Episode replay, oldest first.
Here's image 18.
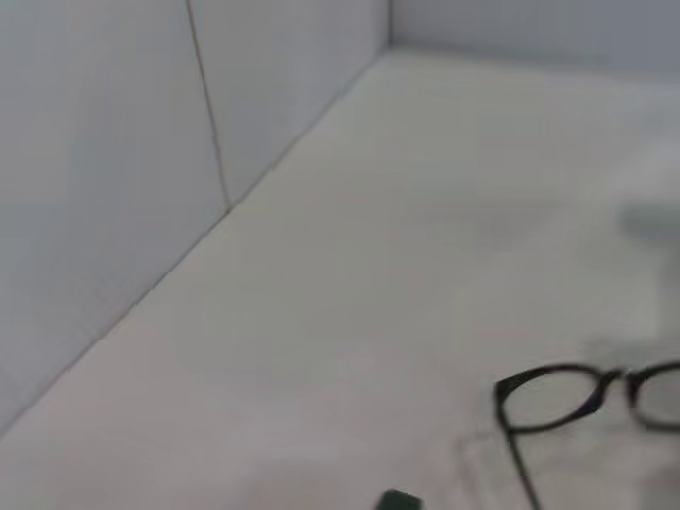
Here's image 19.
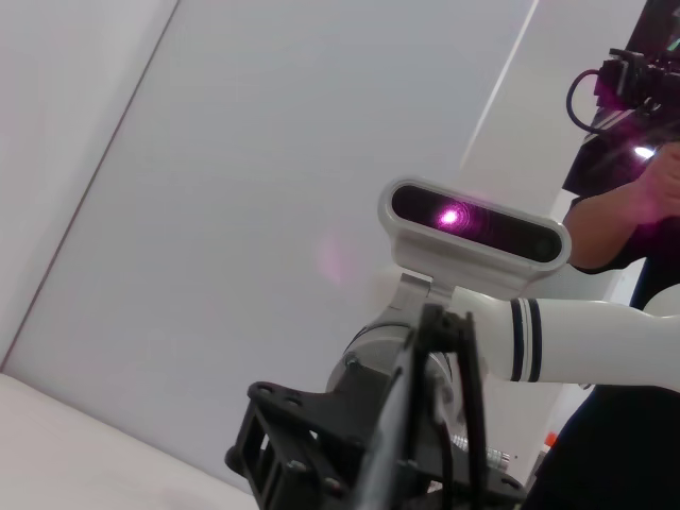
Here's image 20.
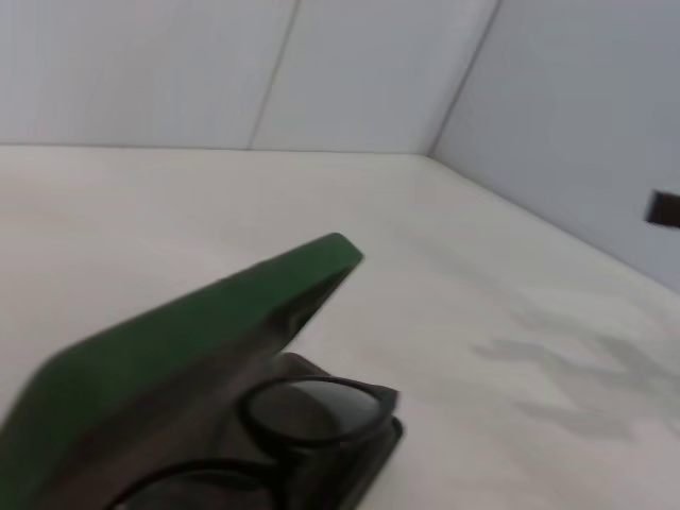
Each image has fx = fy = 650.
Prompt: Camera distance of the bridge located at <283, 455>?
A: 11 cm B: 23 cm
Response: B

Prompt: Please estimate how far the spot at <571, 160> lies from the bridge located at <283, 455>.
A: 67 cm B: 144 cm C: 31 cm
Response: A

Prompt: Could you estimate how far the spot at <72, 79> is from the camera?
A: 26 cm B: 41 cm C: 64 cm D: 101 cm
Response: B

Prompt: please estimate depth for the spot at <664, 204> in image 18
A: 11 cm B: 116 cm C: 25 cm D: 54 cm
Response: D

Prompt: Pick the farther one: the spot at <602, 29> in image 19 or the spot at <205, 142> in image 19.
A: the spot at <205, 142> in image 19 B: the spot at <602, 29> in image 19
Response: B

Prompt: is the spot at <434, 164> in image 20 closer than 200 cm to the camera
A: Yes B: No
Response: A

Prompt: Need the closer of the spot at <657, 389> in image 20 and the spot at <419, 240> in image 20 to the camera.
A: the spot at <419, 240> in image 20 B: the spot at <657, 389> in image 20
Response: B

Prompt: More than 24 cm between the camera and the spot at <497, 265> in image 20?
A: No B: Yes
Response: B

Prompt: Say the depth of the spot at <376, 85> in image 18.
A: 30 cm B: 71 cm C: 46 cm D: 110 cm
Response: B

